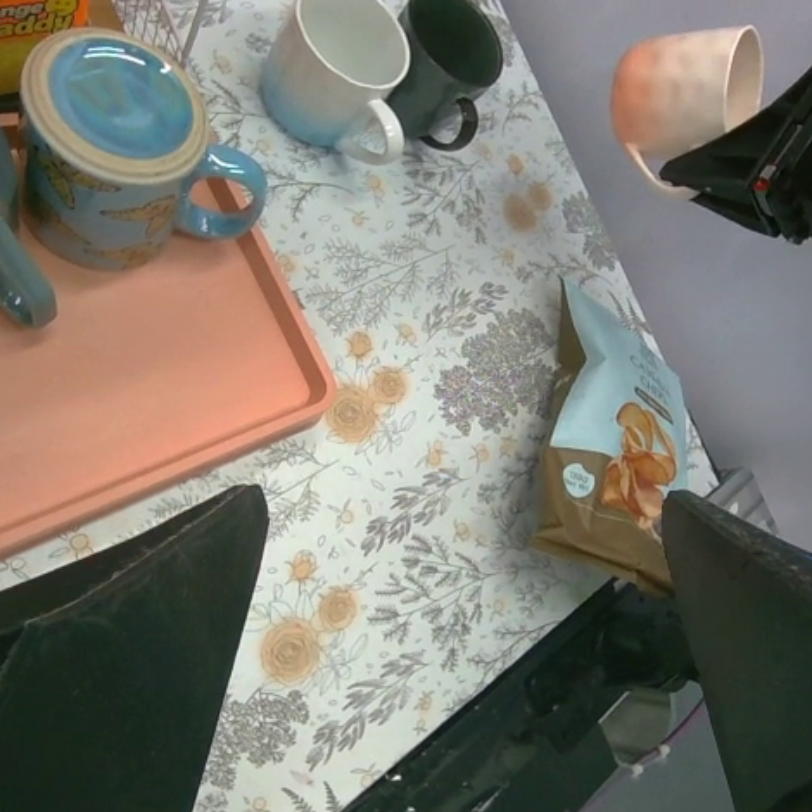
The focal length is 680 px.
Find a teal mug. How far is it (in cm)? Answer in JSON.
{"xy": [114, 128], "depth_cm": 32.2}
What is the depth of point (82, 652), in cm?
8.0
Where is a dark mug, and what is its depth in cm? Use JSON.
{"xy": [456, 59], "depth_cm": 56.6}
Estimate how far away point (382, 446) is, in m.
0.518
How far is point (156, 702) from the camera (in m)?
0.099
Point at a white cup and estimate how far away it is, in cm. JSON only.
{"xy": [337, 35], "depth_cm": 50.3}
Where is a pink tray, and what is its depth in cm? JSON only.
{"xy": [177, 363], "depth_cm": 43.0}
